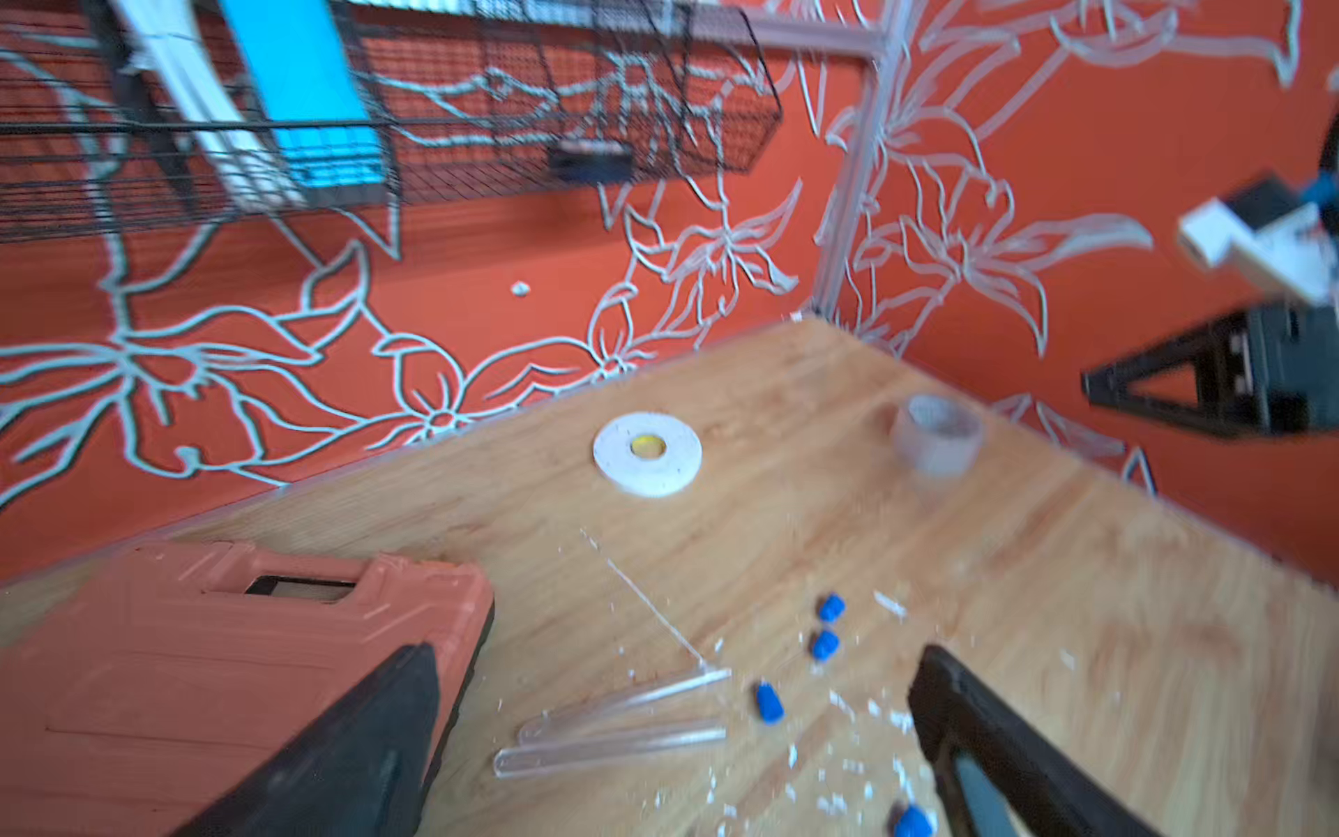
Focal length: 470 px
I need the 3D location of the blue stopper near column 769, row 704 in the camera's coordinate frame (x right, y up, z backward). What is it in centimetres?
[6.5, -20.0, -33.5]
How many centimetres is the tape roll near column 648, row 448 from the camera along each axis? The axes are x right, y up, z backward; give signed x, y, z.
[-3.3, -4.7, -53.4]
